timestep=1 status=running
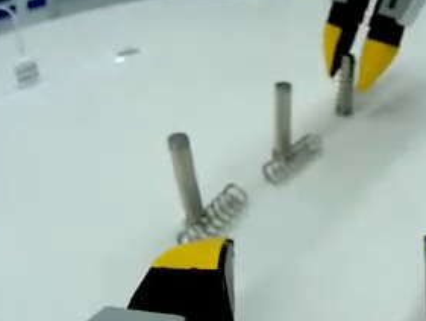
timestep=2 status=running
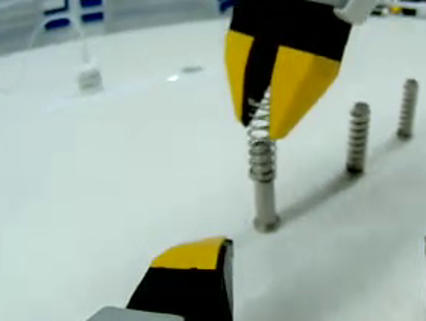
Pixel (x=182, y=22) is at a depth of 1.07 m.
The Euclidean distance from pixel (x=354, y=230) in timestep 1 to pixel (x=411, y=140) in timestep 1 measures 0.12 m.
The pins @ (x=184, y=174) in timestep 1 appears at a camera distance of 0.17 m.
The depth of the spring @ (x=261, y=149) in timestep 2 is 0.16 m.
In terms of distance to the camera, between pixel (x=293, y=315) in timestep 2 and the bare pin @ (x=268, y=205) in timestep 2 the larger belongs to the bare pin @ (x=268, y=205) in timestep 2.
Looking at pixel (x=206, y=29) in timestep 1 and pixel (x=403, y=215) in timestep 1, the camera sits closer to pixel (x=403, y=215) in timestep 1.
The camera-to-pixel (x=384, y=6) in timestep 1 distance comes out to 0.20 m.
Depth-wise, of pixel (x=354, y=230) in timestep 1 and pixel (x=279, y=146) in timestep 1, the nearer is pixel (x=354, y=230) in timestep 1.
